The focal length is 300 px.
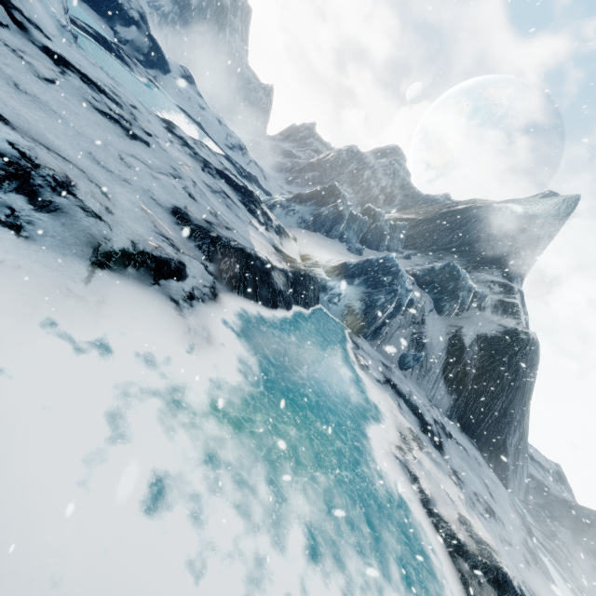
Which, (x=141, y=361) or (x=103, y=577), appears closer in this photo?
(x=103, y=577)

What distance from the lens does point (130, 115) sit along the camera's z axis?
14539 millimetres

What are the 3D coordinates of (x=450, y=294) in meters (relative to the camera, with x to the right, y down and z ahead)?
(14.65, -0.31, 28.67)

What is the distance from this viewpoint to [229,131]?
164 feet

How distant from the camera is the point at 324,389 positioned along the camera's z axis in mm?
11195

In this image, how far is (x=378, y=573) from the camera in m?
6.35

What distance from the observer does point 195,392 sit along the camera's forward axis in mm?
6004

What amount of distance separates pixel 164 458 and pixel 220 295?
5412 mm

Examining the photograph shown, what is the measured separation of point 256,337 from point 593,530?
38.0 meters

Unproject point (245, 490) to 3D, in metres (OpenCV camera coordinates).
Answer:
(-0.94, 3.44, 5.34)

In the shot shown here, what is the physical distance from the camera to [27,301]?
4.54 metres

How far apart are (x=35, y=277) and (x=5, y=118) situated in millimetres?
4790

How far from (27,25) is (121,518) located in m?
18.1

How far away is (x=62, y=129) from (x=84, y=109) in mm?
3238

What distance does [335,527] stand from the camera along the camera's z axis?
6.38 m

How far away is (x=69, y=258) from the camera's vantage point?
5613 millimetres

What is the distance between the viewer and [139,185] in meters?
10.1

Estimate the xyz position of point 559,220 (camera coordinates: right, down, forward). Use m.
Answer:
(40.49, -12.05, 46.19)

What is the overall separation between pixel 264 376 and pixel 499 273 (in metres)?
39.6

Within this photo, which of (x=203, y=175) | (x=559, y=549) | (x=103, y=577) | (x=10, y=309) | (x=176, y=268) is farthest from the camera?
(x=559, y=549)

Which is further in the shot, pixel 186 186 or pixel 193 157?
pixel 193 157

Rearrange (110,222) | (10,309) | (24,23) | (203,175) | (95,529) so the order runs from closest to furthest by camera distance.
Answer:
(95,529) < (10,309) < (110,222) < (24,23) < (203,175)

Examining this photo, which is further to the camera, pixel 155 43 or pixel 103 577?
pixel 155 43
